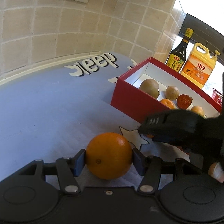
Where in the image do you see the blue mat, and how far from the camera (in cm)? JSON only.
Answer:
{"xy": [30, 112], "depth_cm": 18.7}

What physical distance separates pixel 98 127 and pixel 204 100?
0.358 m

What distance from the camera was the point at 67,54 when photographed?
34.3 centimetres

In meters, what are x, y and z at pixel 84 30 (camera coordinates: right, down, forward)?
(-0.083, -0.257, 0.333)

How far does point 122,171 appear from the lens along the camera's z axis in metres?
0.122

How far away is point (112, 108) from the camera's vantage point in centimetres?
26.3

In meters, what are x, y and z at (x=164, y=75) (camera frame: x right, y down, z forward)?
(0.171, -0.121, 0.380)

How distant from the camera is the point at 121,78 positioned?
0.232 meters

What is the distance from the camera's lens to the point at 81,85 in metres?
0.287

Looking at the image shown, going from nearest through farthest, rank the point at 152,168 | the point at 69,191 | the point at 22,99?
1. the point at 69,191
2. the point at 152,168
3. the point at 22,99

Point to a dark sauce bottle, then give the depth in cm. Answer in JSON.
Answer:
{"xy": [178, 55], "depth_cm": 52.3}

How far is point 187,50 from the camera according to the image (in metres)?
0.512

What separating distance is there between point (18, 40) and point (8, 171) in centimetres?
25.7

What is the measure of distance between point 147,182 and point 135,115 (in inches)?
7.61

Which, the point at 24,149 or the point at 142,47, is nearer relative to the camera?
the point at 24,149

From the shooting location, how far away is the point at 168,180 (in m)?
0.163

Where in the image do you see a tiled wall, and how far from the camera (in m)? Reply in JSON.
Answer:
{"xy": [56, 31], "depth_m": 0.258}

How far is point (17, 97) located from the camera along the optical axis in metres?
0.197

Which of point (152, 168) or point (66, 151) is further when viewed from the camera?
point (66, 151)

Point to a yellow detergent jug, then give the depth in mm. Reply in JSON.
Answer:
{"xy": [196, 67], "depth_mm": 501}

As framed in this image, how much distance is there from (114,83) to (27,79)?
0.228 metres
